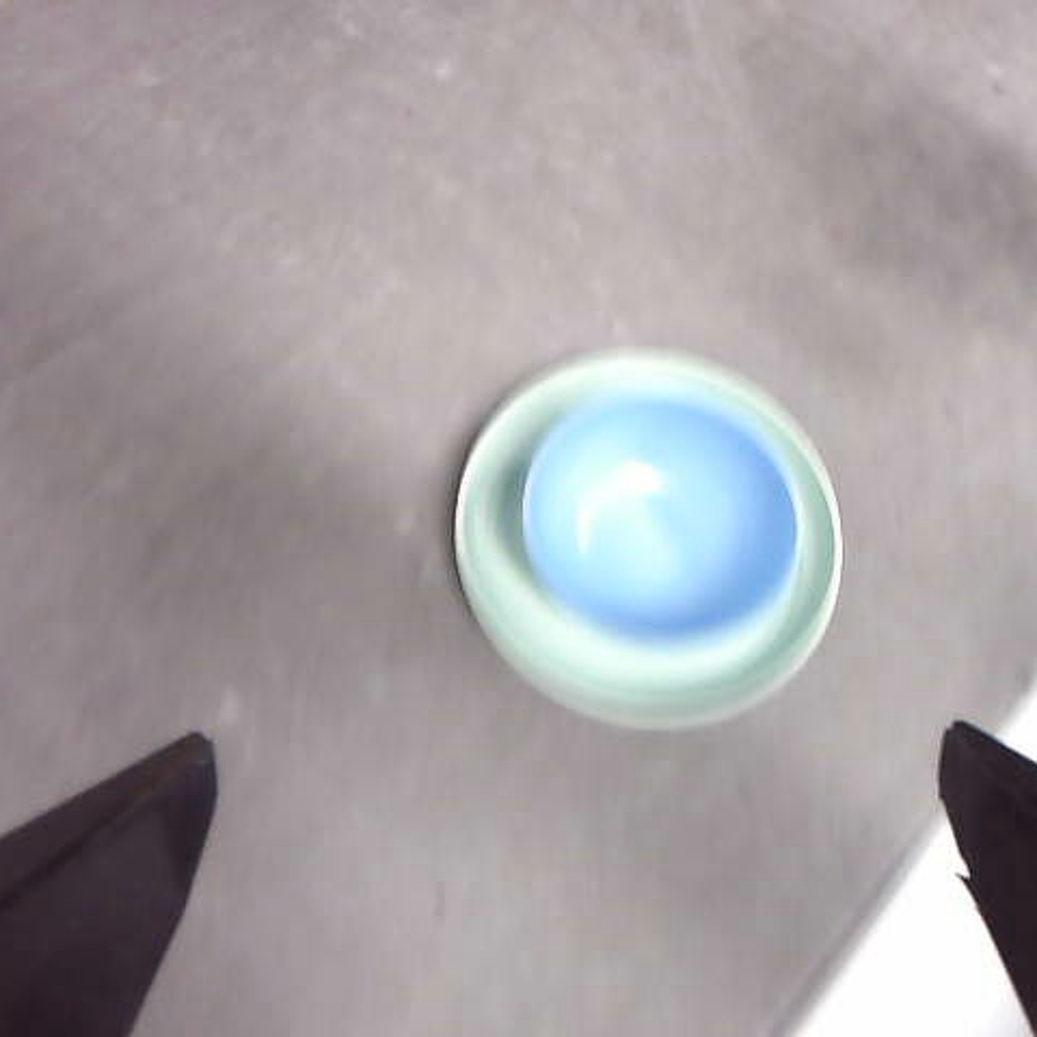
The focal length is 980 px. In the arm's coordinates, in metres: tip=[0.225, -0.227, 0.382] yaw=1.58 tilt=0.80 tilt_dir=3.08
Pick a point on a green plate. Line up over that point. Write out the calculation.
Green plate: at (631, 681)
Spot straight below the gripper: (529, 918)
Gap right in the picture ≈ 0.048 m
Gap up in the picture ≈ 0.109 m
Picture right, in the arm's axes = (cos(yaw), sin(yaw)) = (cos(1.58), sin(1.58)) = (-0.009, 1.000)
Picture up, in the arm's axes = (-sin(yaw), cos(yaw)) = (-1.000, -0.009)
Move = gap right × picture right + gap up × picture up = 0.048 × (-0.009, 1.000) + 0.109 × (-1.000, -0.009) = (-0.109, 0.047) m
Goal = tip + move = (0.225, -0.227) + (-0.109, 0.047) = (0.116, -0.180) m
Length of the move = √((-0.109)² + 0.047²) = 0.119 m
Lined up already (within 0.02 m)? 0.119 ≥ 0.02, so no
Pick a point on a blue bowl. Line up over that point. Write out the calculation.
Blue bowl: at (660, 513)
Spot straight below the gripper: (529, 918)
Gap right in the picture ≈ 0.065 m
Gap up in the picture ≈ 0.202 m
Picture right, in the arm's axes = (cos(yaw), sin(yaw)) = (cos(1.58), sin(1.58)) = (-0.009, 1.000)
Picture up, in the arm's axes = (-sin(yaw), cos(yaw)) = (-1.000, -0.009)
Move = gap right × picture right + gap up × picture up = 0.065 × (-0.009, 1.000) + 0.202 × (-1.000, -0.009) = (-0.203, 0.063) m
Goal = tip + move = (0.225, -0.227) + (-0.203, 0.063) = (0.022, -0.164) m
Length of the move = √((-0.203)² + 0.063²) = 0.213 m
Lined up already (within 0.02 m)? 0.213 ≥ 0.02, so no
